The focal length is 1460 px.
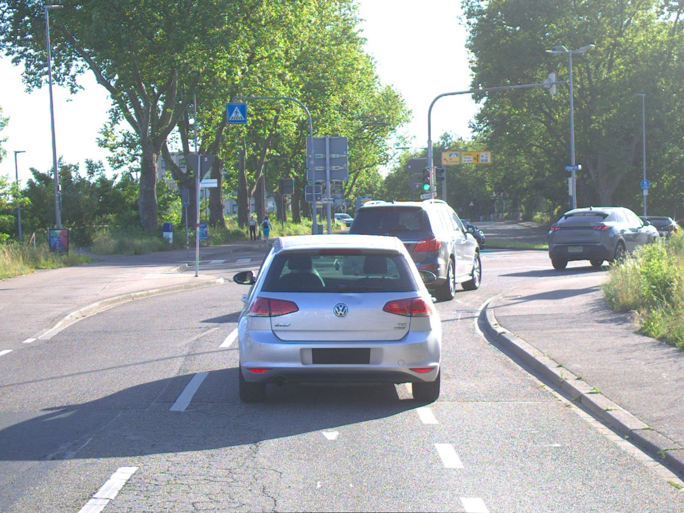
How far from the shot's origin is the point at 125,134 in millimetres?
73283

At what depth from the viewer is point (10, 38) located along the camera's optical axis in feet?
245

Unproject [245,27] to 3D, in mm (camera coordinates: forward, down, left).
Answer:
(65206, -10128, 4305)

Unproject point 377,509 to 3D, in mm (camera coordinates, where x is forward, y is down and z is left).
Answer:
(7976, 1369, -191)

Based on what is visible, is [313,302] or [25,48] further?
[25,48]

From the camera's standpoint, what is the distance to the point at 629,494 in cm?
866

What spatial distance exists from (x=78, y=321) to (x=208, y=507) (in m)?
16.2

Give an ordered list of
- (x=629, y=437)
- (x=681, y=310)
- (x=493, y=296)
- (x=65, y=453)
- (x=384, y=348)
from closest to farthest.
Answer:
1. (x=65, y=453)
2. (x=629, y=437)
3. (x=384, y=348)
4. (x=681, y=310)
5. (x=493, y=296)

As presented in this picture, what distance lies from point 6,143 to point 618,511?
41.5 metres

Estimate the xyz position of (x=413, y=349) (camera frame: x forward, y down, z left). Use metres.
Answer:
(11.75, 0.74, -0.57)

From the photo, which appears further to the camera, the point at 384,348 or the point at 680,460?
the point at 384,348

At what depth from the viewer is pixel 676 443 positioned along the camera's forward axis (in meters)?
10.3

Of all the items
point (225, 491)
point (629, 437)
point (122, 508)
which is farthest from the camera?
point (629, 437)

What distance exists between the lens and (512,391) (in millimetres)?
13742

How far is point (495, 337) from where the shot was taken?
63.8 feet

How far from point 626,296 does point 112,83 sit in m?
54.5

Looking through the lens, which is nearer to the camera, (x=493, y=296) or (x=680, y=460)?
(x=680, y=460)

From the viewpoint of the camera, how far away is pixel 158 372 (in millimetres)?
15264

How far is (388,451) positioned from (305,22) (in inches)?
2371

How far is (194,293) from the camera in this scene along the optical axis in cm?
3136

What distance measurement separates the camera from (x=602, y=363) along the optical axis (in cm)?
1525

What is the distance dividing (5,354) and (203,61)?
1866 inches

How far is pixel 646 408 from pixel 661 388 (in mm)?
1195
